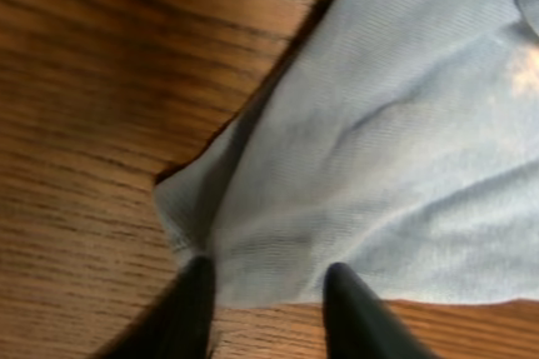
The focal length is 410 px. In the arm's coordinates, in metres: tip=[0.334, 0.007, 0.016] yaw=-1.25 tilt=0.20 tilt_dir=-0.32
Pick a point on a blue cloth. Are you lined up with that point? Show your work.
Blue cloth: pixel (444, 159)
Going straight down, the gripper lands at: (259, 228)
Offset right in the picture ≈ 0.056 m
Offset up in the picture ≈ 0.018 m
Picture right, in the arm's axes = (cos(yaw), sin(yaw)) = (cos(-1.25), sin(-1.25)) = (0.315, -0.949)
Picture up, in the arm's axes = (-sin(yaw), cos(yaw)) = (0.949, 0.315)
Move = offset right · picture right + offset up · picture up = 0.056 · (0.315, -0.949) + 0.018 · (0.949, 0.315) = (0.035, -0.047) m
Goal = tip + move = (0.334, 0.007) + (0.035, -0.047) = (0.369, -0.040) m
Length of the move = √(0.035² + (-0.047)²) = 0.059 m
Lined up (within 0.02 m)? 0.059 ≥ 0.02, so no
